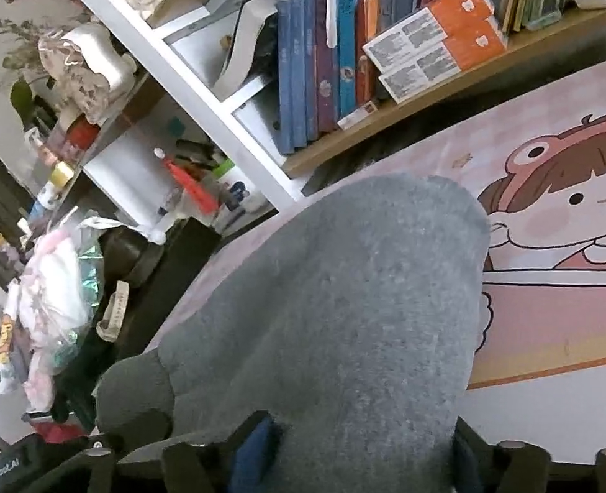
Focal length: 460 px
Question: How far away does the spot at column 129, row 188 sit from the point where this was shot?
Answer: Roughly 37.0 inches from the viewpoint.

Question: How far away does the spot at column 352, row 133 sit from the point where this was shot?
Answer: Roughly 21.9 inches from the viewpoint.

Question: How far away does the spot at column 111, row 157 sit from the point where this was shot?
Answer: Roughly 36.6 inches from the viewpoint.

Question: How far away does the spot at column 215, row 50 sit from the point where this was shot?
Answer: Roughly 26.6 inches from the viewpoint.

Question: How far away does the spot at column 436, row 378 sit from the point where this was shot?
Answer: Roughly 4.7 inches from the viewpoint.

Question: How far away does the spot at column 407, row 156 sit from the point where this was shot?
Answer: Roughly 18.5 inches from the viewpoint.

